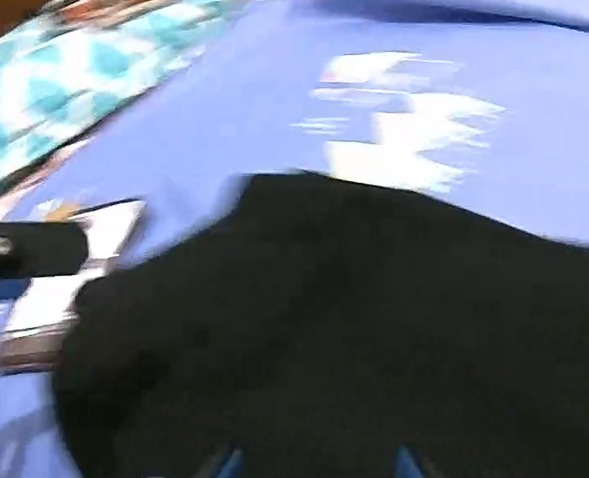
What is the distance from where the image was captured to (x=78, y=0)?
0.805 m

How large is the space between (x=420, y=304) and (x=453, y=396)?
0.046 meters

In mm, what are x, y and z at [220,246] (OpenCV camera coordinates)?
(-36, 3, 306)

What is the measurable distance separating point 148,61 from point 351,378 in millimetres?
619

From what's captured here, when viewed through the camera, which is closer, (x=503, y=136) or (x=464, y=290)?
(x=464, y=290)

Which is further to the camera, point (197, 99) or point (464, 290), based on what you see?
point (197, 99)

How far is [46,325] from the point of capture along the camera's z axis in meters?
0.361

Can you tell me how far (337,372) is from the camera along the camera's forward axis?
222 mm

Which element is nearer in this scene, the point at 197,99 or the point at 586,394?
the point at 586,394

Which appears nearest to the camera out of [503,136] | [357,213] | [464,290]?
[464,290]

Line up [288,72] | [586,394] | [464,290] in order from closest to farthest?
1. [586,394]
2. [464,290]
3. [288,72]

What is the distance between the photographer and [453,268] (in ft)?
0.799

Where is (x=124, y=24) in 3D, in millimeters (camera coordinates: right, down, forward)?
(-216, -275, 745)

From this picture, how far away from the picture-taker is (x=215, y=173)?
0.463 m

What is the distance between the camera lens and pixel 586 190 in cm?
28.8

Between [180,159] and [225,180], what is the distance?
89mm

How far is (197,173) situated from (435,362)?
30.8 centimetres

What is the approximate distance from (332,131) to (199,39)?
16.01 inches

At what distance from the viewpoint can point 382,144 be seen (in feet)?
1.291

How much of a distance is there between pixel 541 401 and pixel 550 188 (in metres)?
0.150

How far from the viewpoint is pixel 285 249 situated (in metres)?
0.285

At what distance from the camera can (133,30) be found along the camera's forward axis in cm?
74.3

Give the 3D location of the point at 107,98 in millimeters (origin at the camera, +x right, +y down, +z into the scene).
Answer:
(-220, -169, 708)
